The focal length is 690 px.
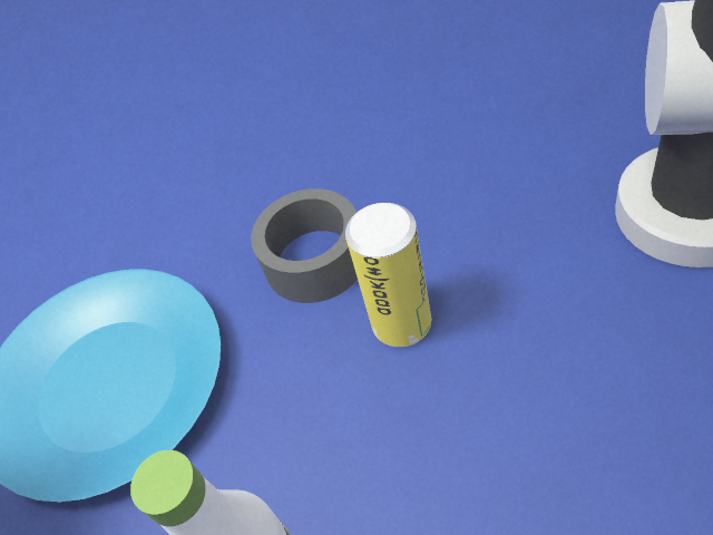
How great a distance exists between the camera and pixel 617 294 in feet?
1.963

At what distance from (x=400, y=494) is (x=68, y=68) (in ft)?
2.602

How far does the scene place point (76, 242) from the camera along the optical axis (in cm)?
75.8

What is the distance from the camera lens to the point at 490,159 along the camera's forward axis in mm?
722

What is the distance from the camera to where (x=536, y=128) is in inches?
29.05

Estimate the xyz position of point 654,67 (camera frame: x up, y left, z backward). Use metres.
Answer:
(0.149, -0.221, -0.526)

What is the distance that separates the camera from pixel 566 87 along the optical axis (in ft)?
2.522

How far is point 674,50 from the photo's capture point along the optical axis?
1.563 ft

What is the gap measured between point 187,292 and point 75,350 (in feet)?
0.411

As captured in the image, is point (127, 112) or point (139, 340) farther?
point (127, 112)

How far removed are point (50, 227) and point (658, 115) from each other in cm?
63.4

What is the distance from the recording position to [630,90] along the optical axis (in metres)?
0.748

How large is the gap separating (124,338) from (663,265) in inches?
19.49

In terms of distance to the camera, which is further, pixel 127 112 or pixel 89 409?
pixel 127 112

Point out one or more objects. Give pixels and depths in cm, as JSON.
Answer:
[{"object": "plate", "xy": [96, 385], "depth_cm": 62.9}, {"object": "can", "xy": [390, 272], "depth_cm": 51.6}]

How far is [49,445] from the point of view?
1.958 ft

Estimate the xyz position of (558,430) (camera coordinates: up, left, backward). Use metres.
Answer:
(-0.124, -0.154, -0.534)

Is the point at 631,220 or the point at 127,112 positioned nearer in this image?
the point at 631,220
